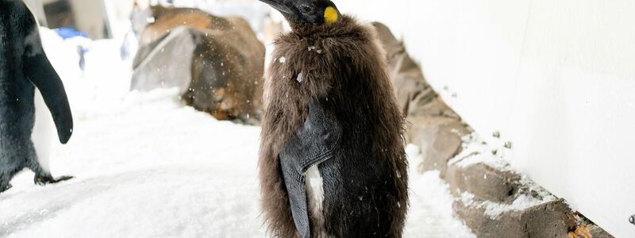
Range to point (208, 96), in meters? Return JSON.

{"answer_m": 2.42}

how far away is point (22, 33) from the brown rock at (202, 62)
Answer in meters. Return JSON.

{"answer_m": 1.05}

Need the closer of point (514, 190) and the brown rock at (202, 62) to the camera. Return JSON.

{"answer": "point (514, 190)"}

